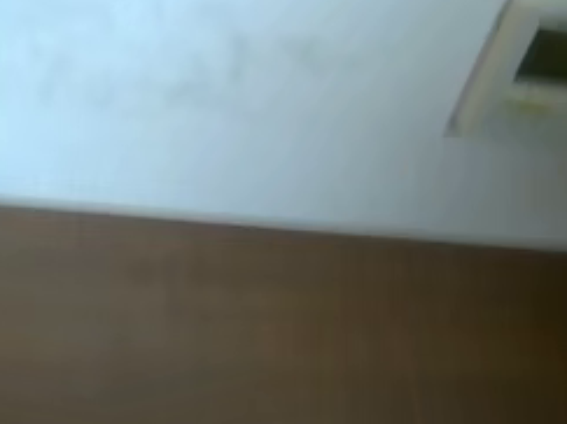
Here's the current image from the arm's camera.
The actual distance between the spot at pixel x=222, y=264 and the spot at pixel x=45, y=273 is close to fourteen centimetres.
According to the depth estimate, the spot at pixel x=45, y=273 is fifty-nine centimetres from the camera.
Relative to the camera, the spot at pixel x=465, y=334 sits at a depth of sixty-six centimetres.
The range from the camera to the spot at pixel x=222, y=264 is sixty-four centimetres.
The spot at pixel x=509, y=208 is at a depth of seventy-two centimetres.
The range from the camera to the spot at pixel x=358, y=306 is sixty-five centimetres.
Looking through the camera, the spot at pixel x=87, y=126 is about fifty-nine centimetres away.
